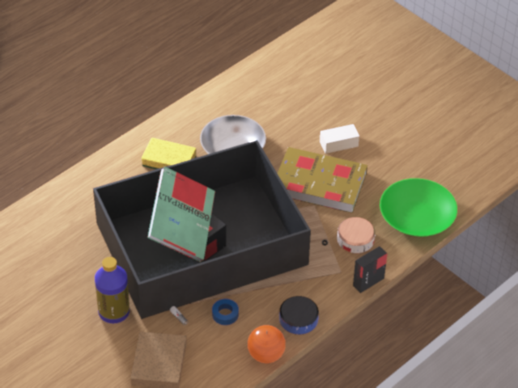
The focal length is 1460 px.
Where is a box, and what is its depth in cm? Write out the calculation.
Position in the image: (370, 269)
Edges: (354, 279), (386, 259)
Apparent size = sqrt((386 - 354)^2 + (279 - 259)^2) = 38 px
Real size ≈ 8.4 cm
Depth = focal length * real size / apparent size = 1460 * 8.4 / 38 = 322.7 cm
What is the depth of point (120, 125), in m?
4.773
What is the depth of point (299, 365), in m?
4.134
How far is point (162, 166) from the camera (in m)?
3.461
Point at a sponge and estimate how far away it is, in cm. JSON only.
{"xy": [166, 153], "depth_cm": 347.1}
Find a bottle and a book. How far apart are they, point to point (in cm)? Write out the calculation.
Bottle: at (112, 292), depth ≈ 308.5 cm
Book: at (322, 179), depth ≈ 342.1 cm
Difference in the image plane ≈ 52.0 cm
Depth difference = 342.1 - 308.5 = 33.6 cm
Total distance = sqrt(difference in the image plane^2 + depth difference^2) = sqrt(52.0^2 + 33.6^2) = 61.9 cm
